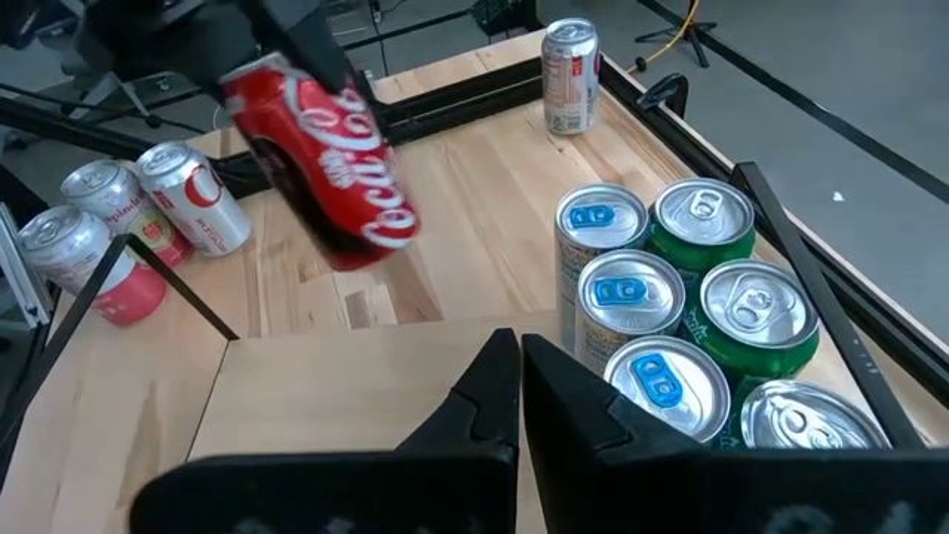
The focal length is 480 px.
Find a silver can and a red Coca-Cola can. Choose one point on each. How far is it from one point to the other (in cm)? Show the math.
Silver can: pixel (183, 184), depth ≈ 47.5 cm
Red Coca-Cola can: pixel (307, 128), depth ≈ 23.6 cm
Difference across the image ≈ 21.3 cm
Depth difference = 47.5 - 23.6 = 23.9 cm
Straight-line distance = sqrt(difference across the image^2 + depth difference^2) = sqrt(21.3^2 + 23.9^2) = 32.0 cm
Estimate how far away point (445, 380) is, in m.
0.37
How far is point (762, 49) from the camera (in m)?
2.29
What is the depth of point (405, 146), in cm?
64.5
